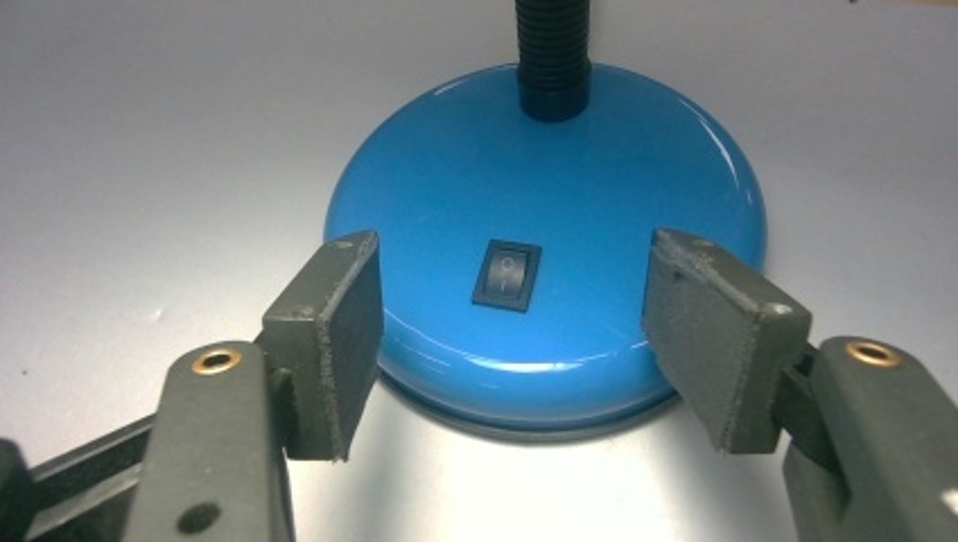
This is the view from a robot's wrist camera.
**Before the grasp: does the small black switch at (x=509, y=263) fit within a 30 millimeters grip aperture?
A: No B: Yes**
B: Yes

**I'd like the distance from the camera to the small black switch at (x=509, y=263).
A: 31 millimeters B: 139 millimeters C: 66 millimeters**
B: 139 millimeters

